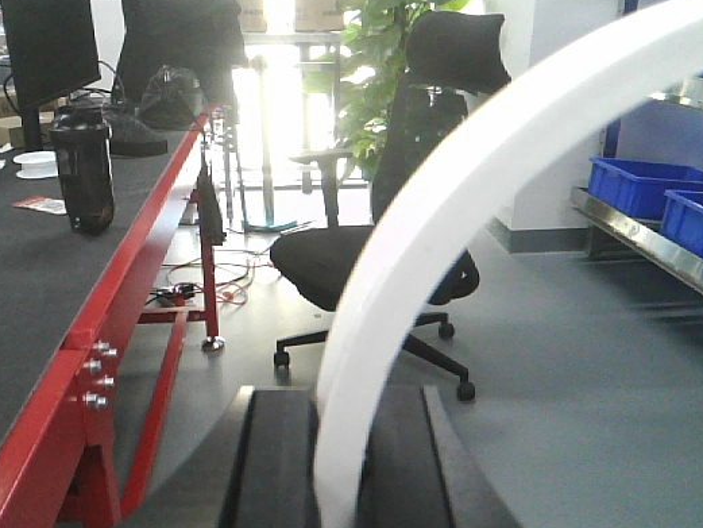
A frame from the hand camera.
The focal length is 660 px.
Determine whether the monitor at <45, 29> is located at a distance greater than 0.88 m from the camera. (Y/N)
Answer:
Y
What distance separates the spot at pixel <423, 331> from the camera?
Answer:
about 2.34 m
What distance is the spot at pixel <450, 172> from the camera at?
Answer:
about 0.08 m
How far do you reckon the spot at pixel <694, 408> is from the white curved PVC pipe at <448, 191>?
Answer:
about 2.15 m
Report the point-to-point distance between the monitor at <45, 29> and the spot at pixel <522, 264>.
Answer:
about 2.08 m
please estimate depth for the white curved PVC pipe at <448, 191>
Answer:
about 0.08 m
Find the distance between the spot at pixel <333, 177> and the camera.
Answer:
about 2.10 m
